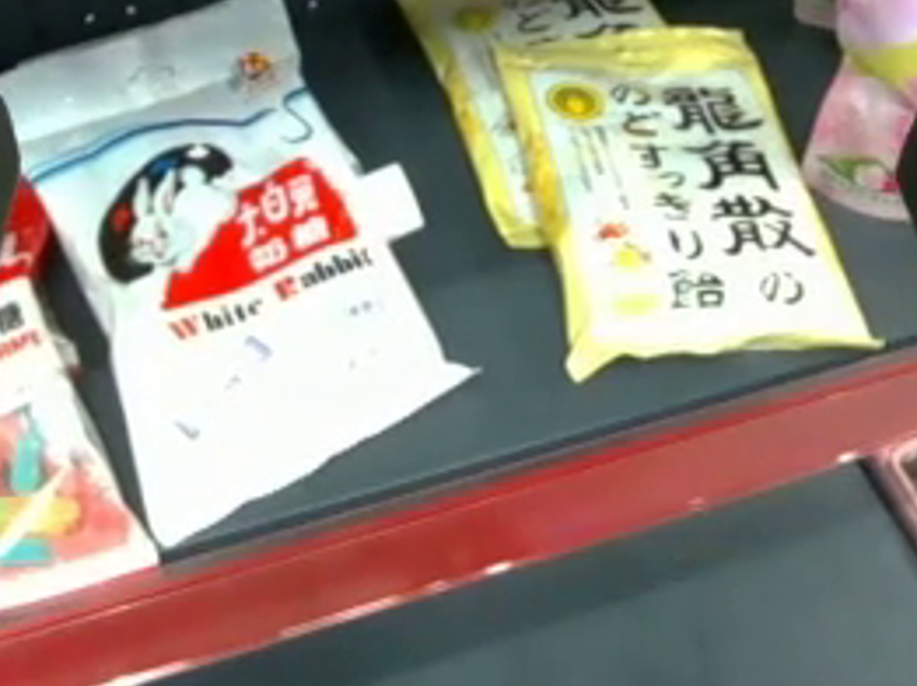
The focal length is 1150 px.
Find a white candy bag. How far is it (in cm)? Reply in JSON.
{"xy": [190, 169], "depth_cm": 48.5}
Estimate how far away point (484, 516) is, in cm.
45.3
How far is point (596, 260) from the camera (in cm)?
48.4
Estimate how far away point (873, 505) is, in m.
0.865
